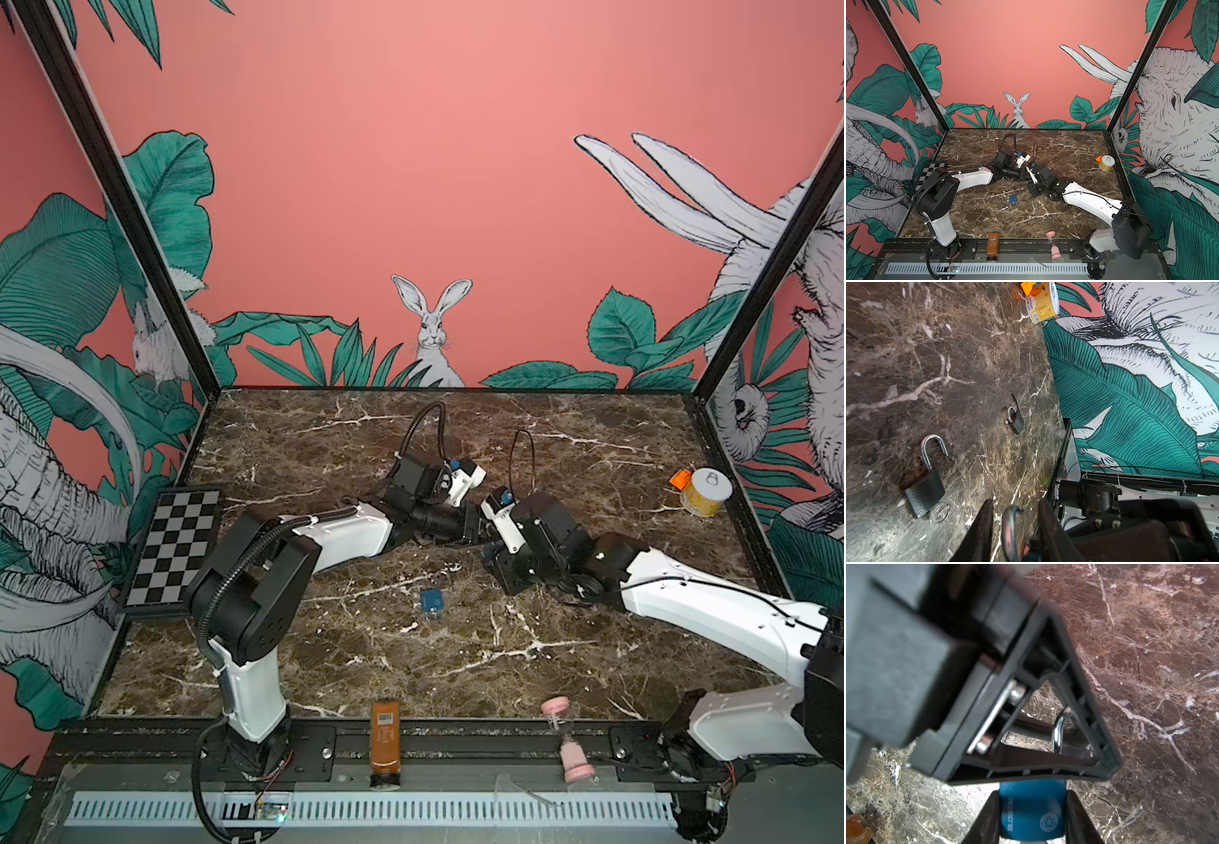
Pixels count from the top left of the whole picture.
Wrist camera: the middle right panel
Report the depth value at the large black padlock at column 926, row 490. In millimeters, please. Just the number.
134
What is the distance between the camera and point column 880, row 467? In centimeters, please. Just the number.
11.4
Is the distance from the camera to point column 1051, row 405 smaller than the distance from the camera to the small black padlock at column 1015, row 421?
no
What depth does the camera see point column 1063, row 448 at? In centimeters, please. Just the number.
58.2
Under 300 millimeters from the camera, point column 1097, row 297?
no
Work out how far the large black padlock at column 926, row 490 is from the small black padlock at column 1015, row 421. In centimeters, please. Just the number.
17.4
